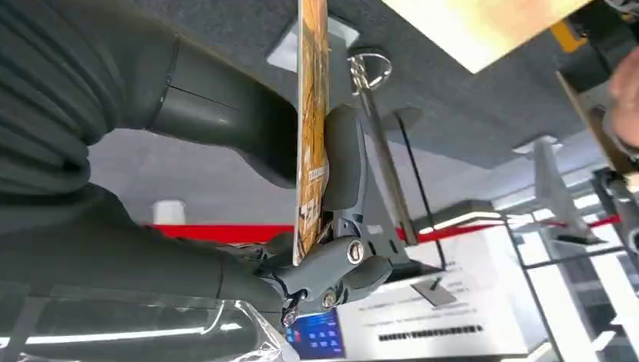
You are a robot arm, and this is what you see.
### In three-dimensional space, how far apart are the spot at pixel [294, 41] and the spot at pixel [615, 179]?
Roughly 1.52m

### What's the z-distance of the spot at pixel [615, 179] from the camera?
Roughly 1.44m

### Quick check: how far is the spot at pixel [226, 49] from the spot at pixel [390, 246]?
Roughly 1.04m

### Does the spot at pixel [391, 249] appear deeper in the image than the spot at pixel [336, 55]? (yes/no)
No

